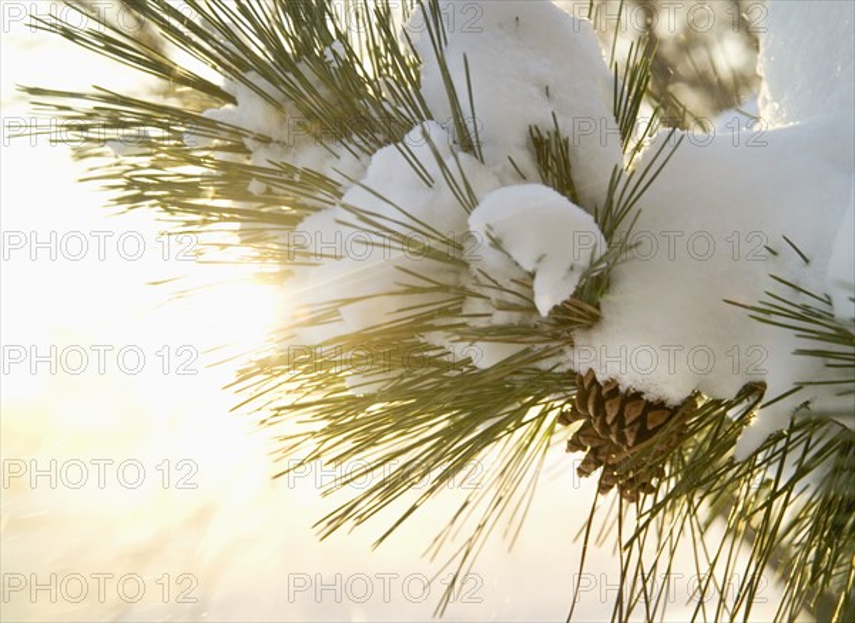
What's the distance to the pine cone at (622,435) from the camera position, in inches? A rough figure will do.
About 22 in
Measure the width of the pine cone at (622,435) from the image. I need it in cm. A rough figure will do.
About 5 cm
